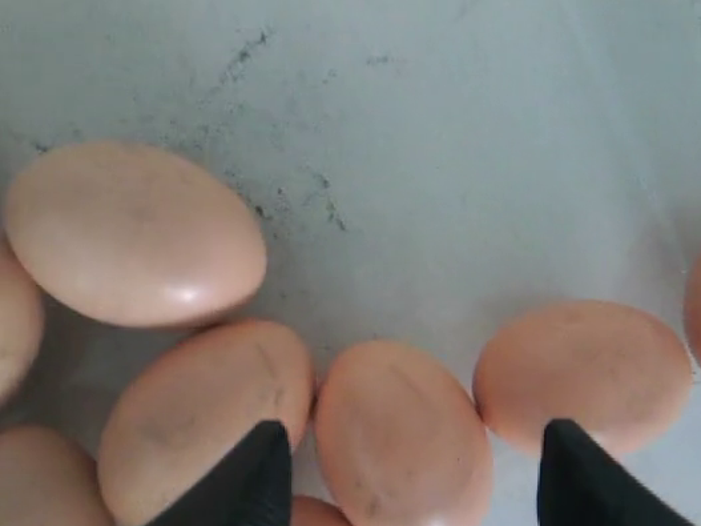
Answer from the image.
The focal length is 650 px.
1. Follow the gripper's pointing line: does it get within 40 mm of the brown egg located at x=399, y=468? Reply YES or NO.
YES
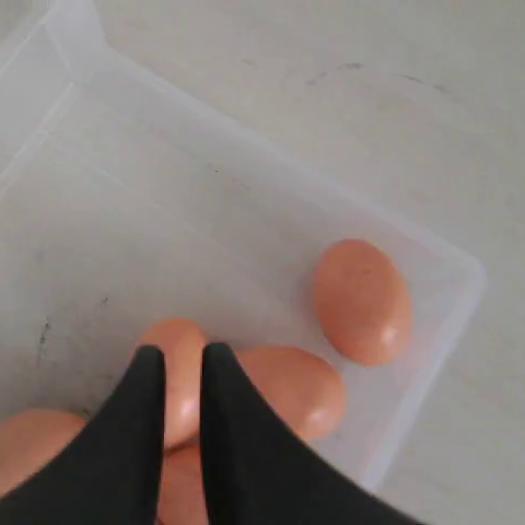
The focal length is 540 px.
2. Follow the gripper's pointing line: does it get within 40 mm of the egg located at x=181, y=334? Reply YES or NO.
NO
